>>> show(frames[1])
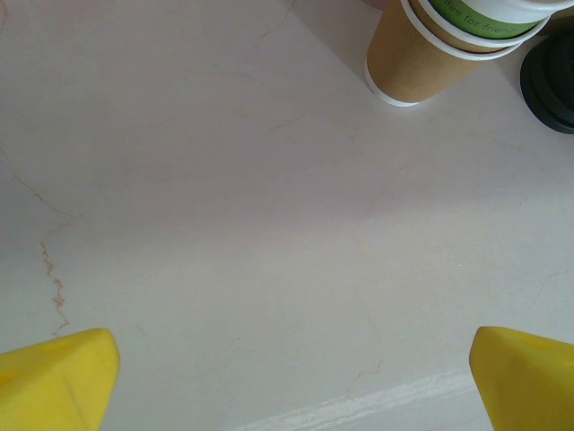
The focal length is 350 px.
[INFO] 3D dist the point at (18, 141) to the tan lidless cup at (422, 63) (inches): 10.8
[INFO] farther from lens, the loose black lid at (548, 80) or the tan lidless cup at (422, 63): loose black lid
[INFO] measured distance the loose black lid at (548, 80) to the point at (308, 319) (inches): 10.8
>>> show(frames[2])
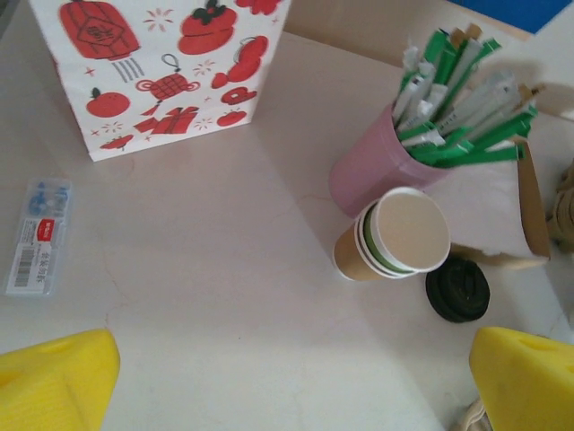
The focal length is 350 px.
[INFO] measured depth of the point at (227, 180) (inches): 17.9
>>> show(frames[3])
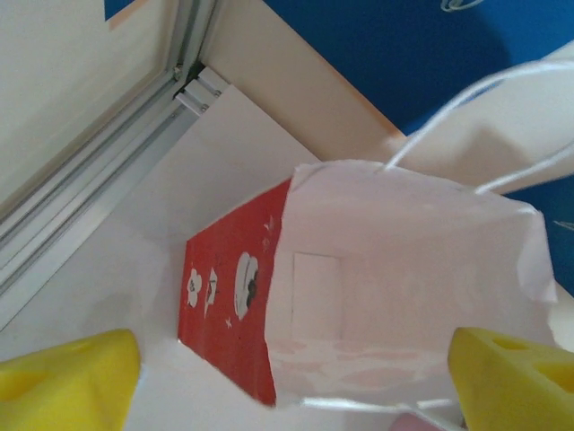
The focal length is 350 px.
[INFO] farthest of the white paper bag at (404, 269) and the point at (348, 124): point at (348, 124)
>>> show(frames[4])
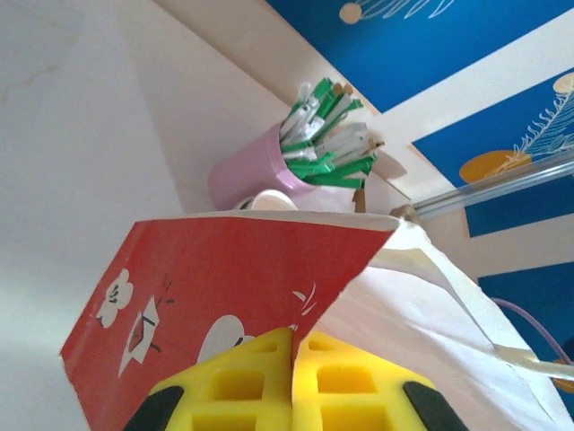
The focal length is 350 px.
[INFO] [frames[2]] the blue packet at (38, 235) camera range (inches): 13.8
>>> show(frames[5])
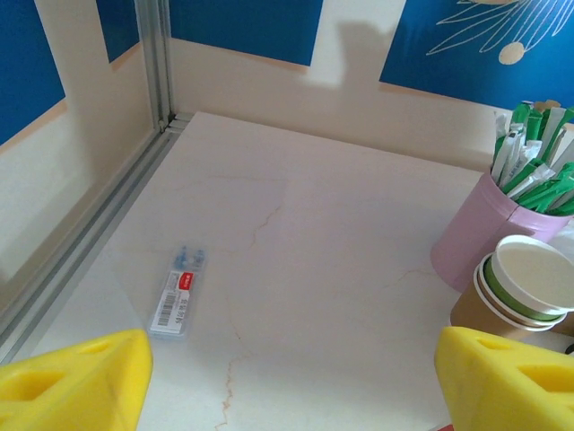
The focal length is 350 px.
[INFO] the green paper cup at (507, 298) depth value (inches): 13.3
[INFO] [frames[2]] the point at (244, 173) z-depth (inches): 18.3
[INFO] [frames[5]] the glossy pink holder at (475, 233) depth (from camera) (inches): 16.8
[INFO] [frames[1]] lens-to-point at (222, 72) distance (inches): 10.6
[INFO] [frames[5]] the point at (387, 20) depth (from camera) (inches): 21.8
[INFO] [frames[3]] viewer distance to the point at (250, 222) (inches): 8.4
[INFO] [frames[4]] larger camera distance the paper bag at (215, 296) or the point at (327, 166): point at (327, 166)
